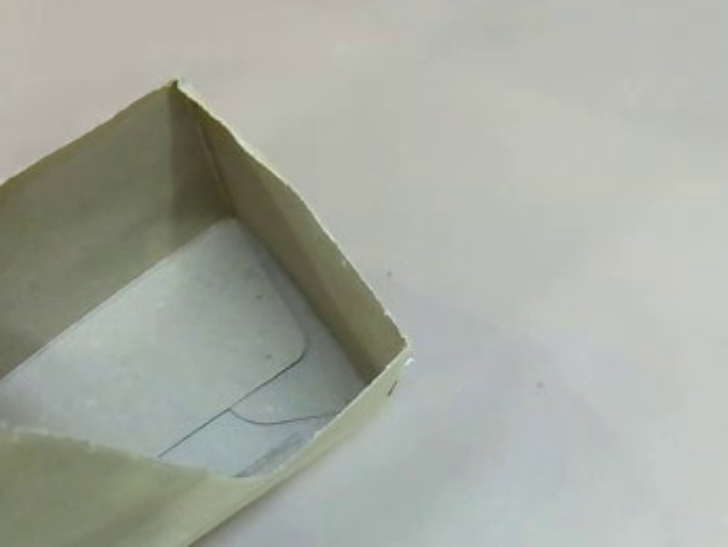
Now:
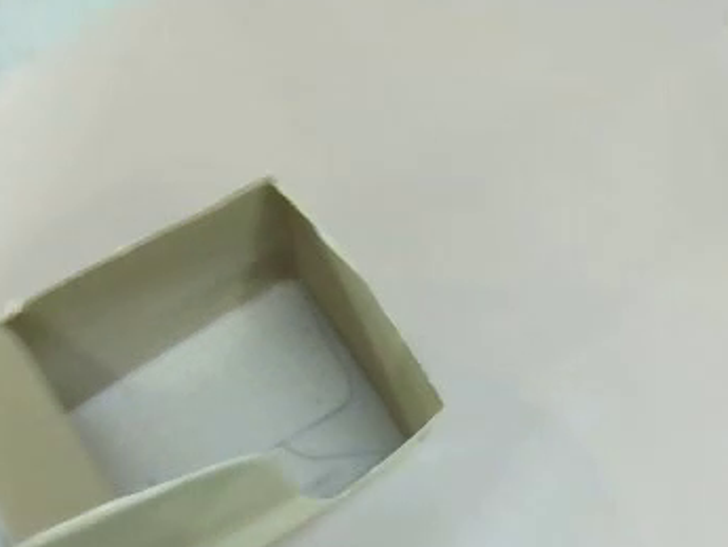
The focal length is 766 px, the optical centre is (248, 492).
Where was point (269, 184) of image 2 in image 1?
[176, 90]
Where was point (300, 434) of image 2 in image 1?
[249, 397]
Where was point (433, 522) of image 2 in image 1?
[414, 490]
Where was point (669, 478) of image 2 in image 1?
[691, 421]
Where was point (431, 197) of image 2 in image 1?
[387, 112]
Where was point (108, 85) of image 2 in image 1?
[18, 27]
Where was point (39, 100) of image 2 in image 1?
out of view
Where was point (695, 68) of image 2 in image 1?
out of view
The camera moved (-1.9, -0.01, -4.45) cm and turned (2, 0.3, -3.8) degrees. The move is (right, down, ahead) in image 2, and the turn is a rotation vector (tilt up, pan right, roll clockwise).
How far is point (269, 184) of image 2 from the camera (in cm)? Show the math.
In image 1: (176, 90)
Lens distortion: too large to triangulate
Estimated depth: about 21.0 cm
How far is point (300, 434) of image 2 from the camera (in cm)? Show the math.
In image 1: (249, 397)
Lens distortion: small
Without the rotation = (249, 397) rotated by (-2, -0.3, 3.8) degrees = (250, 424)
Shift in x = 250 - 300 = -50 px
Pixels from centre = 250 - 248 = 2 px
Depth = (focal length * move right - pixels from centre * move ahead) / shift = (766 * (-1.9) - 2 * (-4.45)) / (-50) = (-1455.4 - (-8.9)) / (-50) = -1446.5 / (-50) = 28.9 cm
